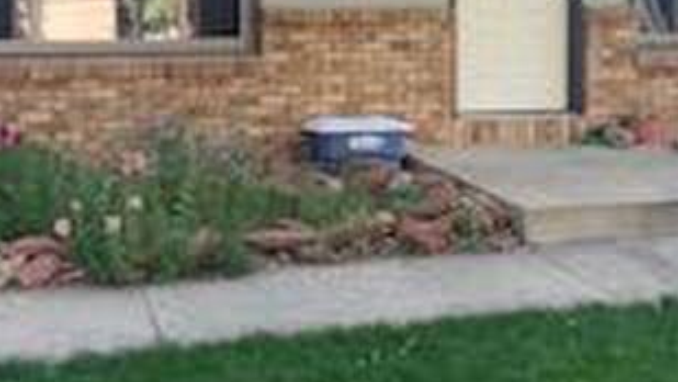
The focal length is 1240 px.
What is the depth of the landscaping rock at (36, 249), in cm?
608.6
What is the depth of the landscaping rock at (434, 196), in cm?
712.9
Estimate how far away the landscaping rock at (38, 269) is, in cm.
591.4
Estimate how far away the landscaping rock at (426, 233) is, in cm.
659.4
